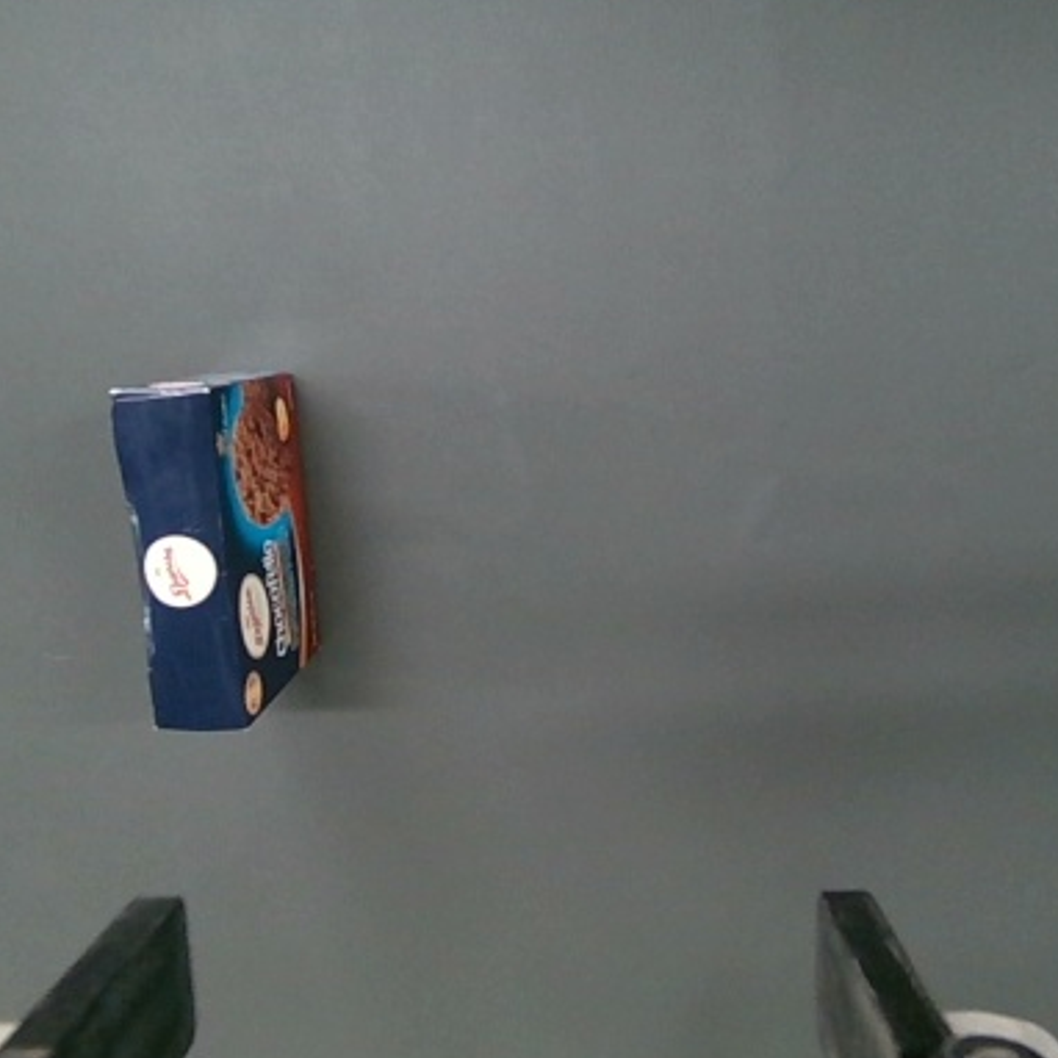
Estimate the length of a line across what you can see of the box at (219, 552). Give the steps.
True span ≈ 15.3 cm
Endpoints: (201, 381), (239, 725)
Apparent span = √((239 − 201)² + (725 − 381)²) = 346 px
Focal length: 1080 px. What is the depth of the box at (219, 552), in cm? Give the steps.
Depth = focal length × true span ÷ apparent span = 1080 × 15.3 ÷ 346 = 47.8 cm
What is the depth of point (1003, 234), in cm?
54.6
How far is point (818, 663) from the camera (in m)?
0.60
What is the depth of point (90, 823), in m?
0.63
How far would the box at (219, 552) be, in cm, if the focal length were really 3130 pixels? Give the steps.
Depth = focal length × true span ÷ apparent span = 3130 × 15.3 ÷ 346 = 138.4 cm
